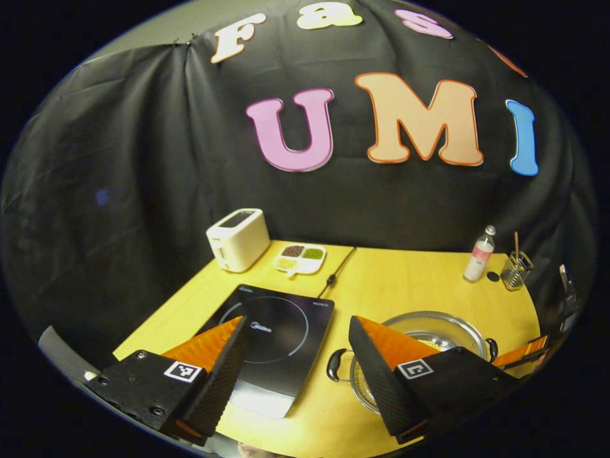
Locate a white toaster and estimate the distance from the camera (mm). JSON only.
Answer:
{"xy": [237, 237], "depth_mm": 573}

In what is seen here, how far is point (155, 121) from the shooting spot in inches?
21.03

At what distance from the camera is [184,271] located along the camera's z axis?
743 mm

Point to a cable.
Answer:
(333, 277)

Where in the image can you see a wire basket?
(515, 271)

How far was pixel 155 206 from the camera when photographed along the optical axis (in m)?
0.62

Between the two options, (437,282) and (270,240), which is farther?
(270,240)

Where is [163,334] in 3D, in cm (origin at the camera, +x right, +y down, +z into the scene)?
(-36.9, 31.3, 36.7)

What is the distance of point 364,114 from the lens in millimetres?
447

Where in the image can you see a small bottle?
(479, 252)

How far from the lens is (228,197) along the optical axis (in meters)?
0.75

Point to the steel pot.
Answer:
[435,322]

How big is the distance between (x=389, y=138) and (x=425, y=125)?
115 mm

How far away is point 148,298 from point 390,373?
2.904 ft

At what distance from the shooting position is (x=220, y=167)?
0.69 m

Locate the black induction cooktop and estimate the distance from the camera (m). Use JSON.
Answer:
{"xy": [277, 322], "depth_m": 0.375}

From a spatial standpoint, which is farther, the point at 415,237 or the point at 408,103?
the point at 415,237

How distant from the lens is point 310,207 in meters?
0.66

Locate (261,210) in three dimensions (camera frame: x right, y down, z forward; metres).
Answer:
(-0.161, -0.079, 0.735)

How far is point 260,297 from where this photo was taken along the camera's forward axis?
444 millimetres

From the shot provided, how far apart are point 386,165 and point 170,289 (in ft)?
3.10

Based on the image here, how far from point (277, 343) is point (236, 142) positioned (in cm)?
69.2

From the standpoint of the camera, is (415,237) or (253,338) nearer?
(253,338)
